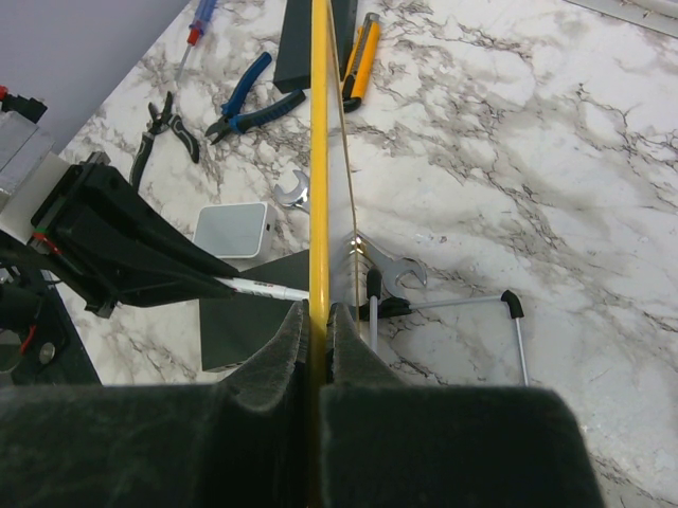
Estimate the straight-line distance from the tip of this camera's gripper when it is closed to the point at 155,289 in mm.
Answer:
212

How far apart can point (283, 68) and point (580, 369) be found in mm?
485

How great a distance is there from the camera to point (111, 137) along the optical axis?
69.2 centimetres

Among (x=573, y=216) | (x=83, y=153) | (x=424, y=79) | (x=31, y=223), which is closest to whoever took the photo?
(x=31, y=223)

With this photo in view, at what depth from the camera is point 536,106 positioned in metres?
0.42

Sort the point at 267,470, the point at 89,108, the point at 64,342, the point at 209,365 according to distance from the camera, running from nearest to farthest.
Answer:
the point at 267,470
the point at 209,365
the point at 64,342
the point at 89,108

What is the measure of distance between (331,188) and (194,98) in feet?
1.90

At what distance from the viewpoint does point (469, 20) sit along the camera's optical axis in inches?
19.11

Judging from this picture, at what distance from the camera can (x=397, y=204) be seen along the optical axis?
1.472 ft

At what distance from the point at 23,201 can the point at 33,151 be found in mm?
37

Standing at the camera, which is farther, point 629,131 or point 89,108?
point 89,108

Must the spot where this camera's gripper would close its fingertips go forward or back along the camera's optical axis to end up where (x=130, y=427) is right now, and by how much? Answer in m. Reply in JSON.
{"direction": "back", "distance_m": 0.118}

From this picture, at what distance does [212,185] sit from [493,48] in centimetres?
38.7

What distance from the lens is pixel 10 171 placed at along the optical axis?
0.20 metres

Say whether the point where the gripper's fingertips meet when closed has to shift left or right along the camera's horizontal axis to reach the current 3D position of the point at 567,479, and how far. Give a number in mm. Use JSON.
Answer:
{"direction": "right", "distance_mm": 22}

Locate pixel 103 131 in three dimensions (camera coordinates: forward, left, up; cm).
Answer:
(70.6, 41.1, 21.6)

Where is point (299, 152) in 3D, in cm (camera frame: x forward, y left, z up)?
(52.3, 5.4, 13.1)

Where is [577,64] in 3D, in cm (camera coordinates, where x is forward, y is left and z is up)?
(41.9, -24.1, 19.7)

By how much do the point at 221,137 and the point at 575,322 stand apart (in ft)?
1.59

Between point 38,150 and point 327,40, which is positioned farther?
point 38,150

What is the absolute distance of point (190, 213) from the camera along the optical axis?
0.56 m

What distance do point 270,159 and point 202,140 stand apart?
0.435ft

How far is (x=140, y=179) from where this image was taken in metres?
0.63

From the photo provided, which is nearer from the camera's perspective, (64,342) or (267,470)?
(267,470)

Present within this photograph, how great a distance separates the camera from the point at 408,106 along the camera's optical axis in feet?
1.58

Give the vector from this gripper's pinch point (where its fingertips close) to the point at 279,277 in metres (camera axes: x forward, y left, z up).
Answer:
(0.300, 0.062, -0.003)

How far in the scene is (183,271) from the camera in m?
0.30
